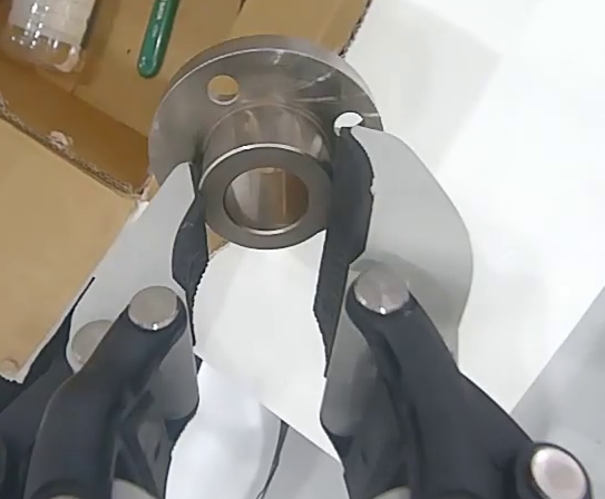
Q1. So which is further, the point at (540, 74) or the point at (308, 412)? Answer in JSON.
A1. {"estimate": "point at (308, 412)"}

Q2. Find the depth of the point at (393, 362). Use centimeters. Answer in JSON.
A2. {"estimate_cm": 8.2}

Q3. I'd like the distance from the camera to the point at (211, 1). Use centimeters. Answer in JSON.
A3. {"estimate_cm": 43.4}

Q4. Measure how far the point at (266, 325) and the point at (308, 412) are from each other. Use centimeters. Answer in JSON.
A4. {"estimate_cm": 8.3}

